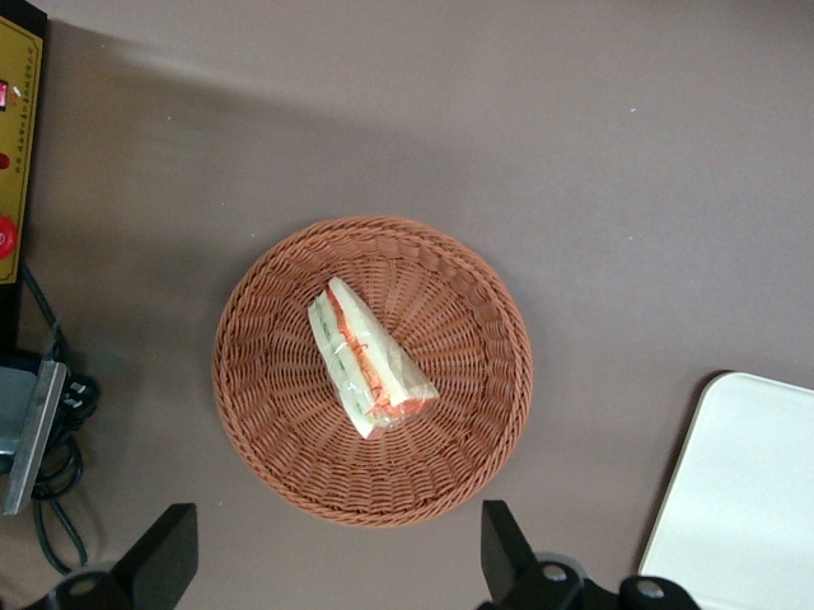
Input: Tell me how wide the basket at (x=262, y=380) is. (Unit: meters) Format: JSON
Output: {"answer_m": 0.292}
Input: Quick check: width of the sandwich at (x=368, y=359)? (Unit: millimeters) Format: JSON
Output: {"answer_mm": 63}
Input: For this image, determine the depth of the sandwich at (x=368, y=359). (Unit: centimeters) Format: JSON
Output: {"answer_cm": 40.1}
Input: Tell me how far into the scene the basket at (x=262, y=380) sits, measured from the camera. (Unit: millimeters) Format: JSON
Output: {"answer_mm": 494}
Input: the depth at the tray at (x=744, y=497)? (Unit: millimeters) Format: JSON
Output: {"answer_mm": 513}
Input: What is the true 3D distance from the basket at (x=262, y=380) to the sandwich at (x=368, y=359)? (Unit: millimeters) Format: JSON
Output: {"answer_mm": 150}
